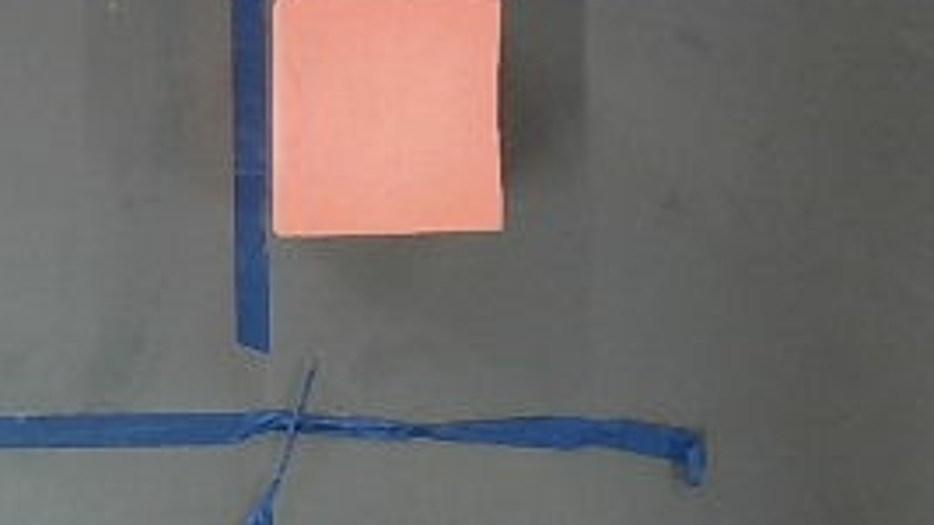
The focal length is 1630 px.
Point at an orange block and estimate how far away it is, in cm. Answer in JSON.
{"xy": [386, 75], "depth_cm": 42.0}
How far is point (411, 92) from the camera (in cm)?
42.0
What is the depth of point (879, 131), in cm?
48.1
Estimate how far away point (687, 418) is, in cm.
48.9
